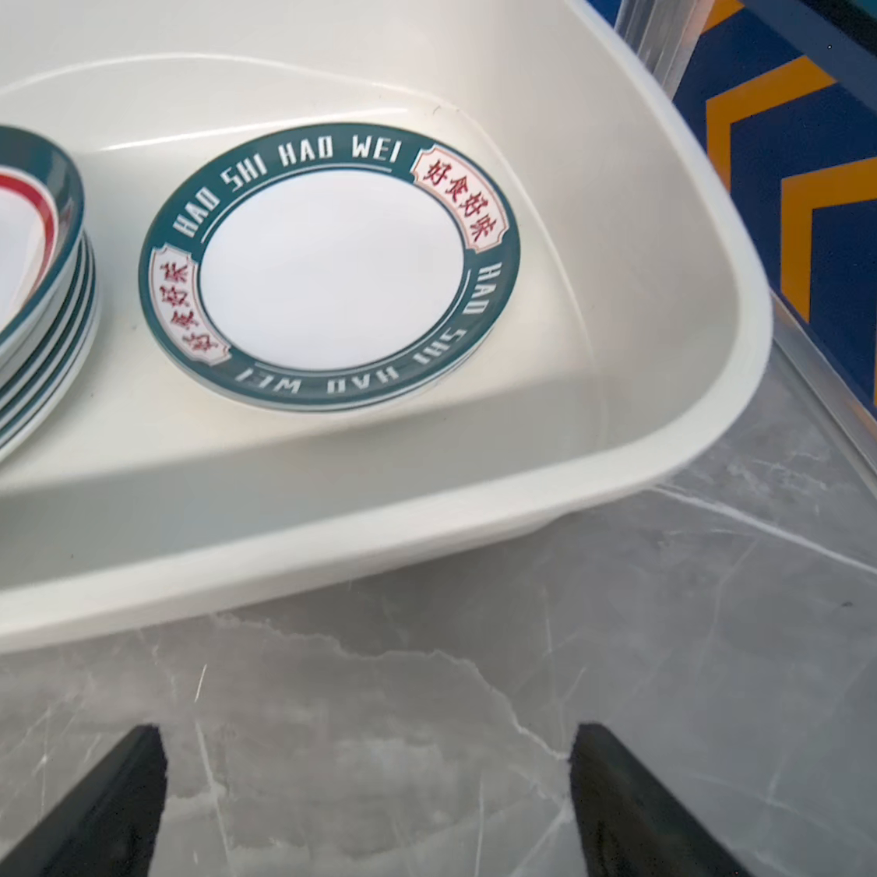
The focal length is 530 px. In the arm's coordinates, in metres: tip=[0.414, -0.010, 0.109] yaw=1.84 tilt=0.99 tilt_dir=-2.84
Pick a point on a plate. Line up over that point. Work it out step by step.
Plate: pixel (329, 258)
Going straight down, the gripper lands at: (376, 764)
Error right in the picture ≈ -0.020 m
Error up in the picture ≈ 0.217 m
Picture right, in the arm's axes = (cos(yaw), sin(yaw)) = (cos(1.84), sin(1.84)) = (-0.266, 0.964)
Picture up, in the arm's axes = (-sin(yaw), cos(yaw)) = (-0.964, -0.266)
Move = error right · picture right + error up · picture up = -0.020 · (-0.266, 0.964) + 0.217 · (-0.964, -0.266) = (-0.204, -0.077) m
New position = tip + move = (0.414, -0.010) + (-0.204, -0.077) = (0.210, -0.087) m
Distance to move = √((-0.204)² + (-0.077)²) = 0.218 m
Lined up before the move (within 0.02 m)? 0.218 ≥ 0.02, so no
